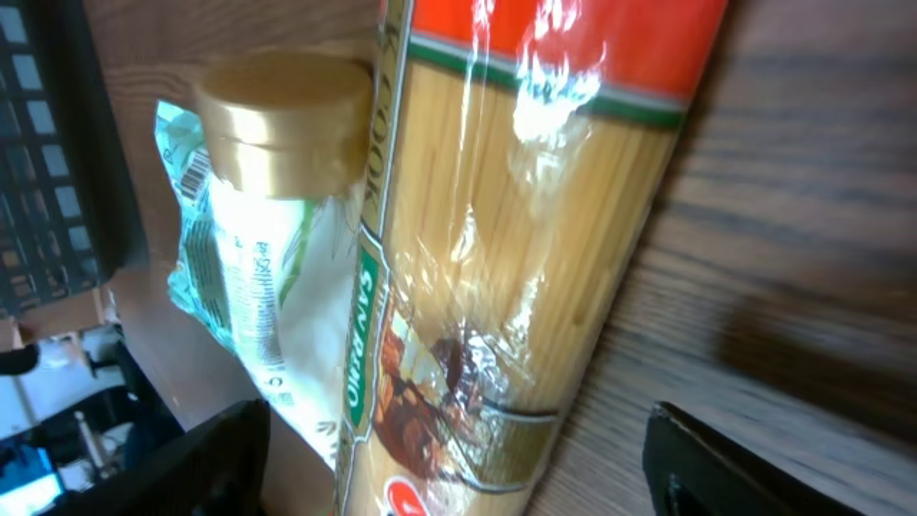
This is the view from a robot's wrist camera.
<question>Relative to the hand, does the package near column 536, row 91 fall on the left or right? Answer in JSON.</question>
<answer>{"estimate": "right"}</answer>
